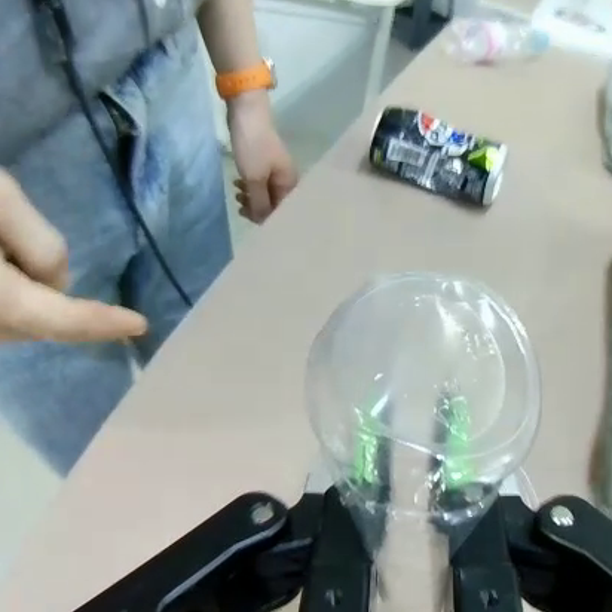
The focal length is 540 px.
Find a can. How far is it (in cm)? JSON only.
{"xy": [447, 161], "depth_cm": 42.6}
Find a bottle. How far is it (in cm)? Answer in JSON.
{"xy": [474, 40], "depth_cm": 62.9}
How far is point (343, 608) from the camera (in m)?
0.079
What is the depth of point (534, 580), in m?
0.102
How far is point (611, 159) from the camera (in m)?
0.523
